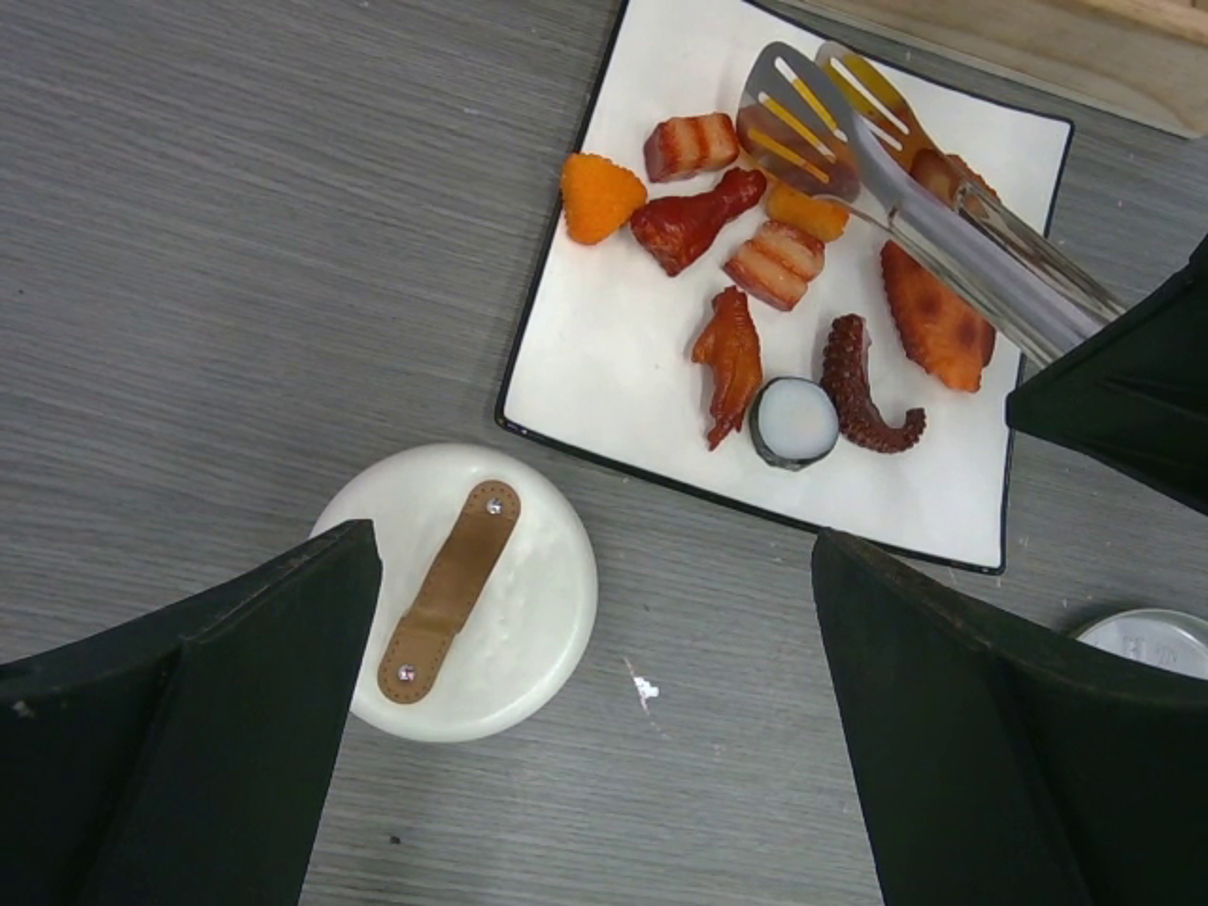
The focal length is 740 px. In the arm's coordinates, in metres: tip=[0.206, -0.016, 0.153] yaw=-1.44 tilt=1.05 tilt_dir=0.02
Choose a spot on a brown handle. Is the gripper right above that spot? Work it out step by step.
Brown handle: pixel (455, 580)
Spot straight below the gripper: (532, 554)
Gap right in the picture ≈ -0.026 m
Gap up in the picture ≈ -0.009 m
Picture right, in the arm's axes = (cos(yaw), sin(yaw)) = (cos(-1.44), sin(-1.44)) = (0.130, -0.991)
Picture up, in the arm's axes = (-sin(yaw), cos(yaw)) = (0.991, 0.130)
Move = gap right × picture right + gap up × picture up = -0.026 × (0.130, -0.991) + (-0.009) × (0.991, 0.130) = (-0.012, 0.025) m
Target = tip + move = (0.206, -0.016) + (-0.012, 0.025) = (0.194, 0.009) m
Length of the move = √((-0.012)² + 0.025²) = 0.028 m
Lined up (within 0.02 m)? 0.028 ≥ 0.02, so no
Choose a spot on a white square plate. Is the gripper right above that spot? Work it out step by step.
White square plate: pixel (601, 385)
Spot straight below the gripper: (532, 554)
Gap right in the picture ≈ 0.026 m
Gap up in the picture ≈ 0.065 m
Picture right, in the arm's axes = (cos(yaw), sin(yaw)) = (cos(-1.44), sin(-1.44)) = (0.130, -0.991)
Picture up, in the arm's axes = (-sin(yaw), cos(yaw)) = (0.991, 0.130)
Move = gap right × picture right + gap up × picture up = 0.026 × (0.130, -0.991) + 0.065 × (0.991, 0.130) = (0.068, -0.017) m
Target = tip + move = (0.206, -0.016) + (0.068, -0.017) = (0.274, -0.033) m
Length of the move = √(0.068² + (-0.017)²) = 0.070 m
Lined up (within 0.02 m)? 0.070 ≥ 0.02, so no
